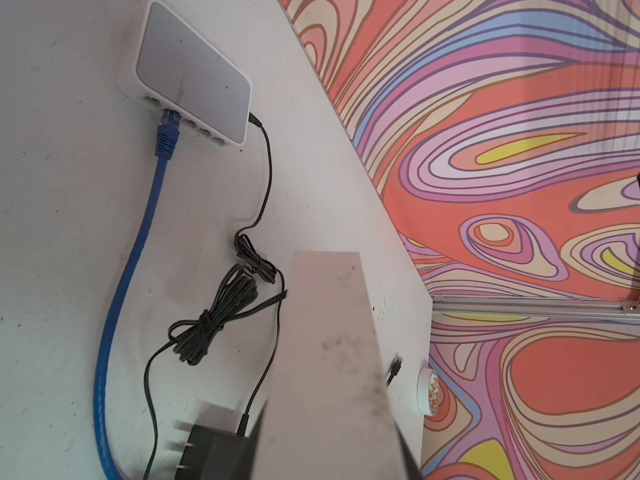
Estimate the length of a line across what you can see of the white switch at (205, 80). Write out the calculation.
Real size ≈ 10.2 cm
Endpoints: (133, 42), (249, 103)
Size in the image = √((249 - 133)² + (103 - 42)²) = 131 px
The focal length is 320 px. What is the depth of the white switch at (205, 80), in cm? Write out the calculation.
Distance = focal length · real size / size in the image = 320 · 10.2 / 131 = 24.9 cm
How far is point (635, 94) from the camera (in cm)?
41.6
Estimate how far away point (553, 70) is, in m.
0.420
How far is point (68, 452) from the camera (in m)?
0.186
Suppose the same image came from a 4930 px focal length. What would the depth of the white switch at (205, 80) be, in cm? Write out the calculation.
Distance = focal length · real size / size in the image = 4930 · 10.2 / 131 = 383.9 cm
